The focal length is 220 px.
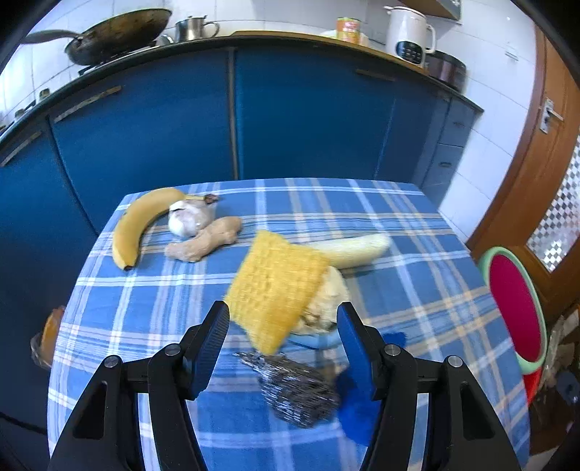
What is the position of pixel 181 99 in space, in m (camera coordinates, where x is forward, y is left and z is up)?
(0.316, 0.192, 0.274)

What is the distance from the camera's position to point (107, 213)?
1.261ft

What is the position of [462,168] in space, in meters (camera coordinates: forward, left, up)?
(0.936, -1.032, 0.462)

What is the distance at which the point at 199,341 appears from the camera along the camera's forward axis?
8.0cm

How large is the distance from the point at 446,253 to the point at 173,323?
0.342m

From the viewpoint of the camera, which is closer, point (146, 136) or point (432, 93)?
point (146, 136)

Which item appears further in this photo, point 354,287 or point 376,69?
point 376,69

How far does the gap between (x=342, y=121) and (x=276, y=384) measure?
1.908 ft

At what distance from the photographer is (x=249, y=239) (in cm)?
25.5

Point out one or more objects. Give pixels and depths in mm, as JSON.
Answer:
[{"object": "checked table", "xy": [152, 315], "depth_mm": 182}]

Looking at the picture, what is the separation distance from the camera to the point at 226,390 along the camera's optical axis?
14.4 centimetres

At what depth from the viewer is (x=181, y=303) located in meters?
0.195

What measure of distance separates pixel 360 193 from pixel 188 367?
1.102ft

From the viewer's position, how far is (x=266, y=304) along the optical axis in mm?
146

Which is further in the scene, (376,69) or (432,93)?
(432,93)

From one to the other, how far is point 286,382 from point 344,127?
584mm

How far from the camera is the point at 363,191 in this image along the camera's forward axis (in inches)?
13.37

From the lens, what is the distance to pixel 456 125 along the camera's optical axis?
692 mm
